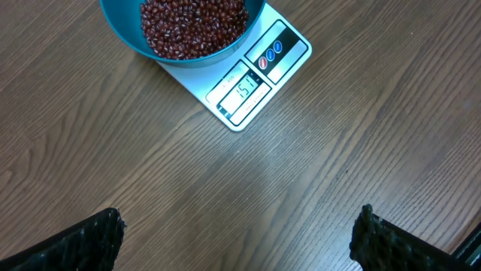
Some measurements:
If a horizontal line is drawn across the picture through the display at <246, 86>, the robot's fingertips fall below it.
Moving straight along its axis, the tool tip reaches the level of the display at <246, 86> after 0.237 metres.
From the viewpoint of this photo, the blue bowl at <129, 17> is 0.270 metres away.
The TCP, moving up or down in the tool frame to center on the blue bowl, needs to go 0.072 metres up.
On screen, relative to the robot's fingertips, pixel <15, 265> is lower.
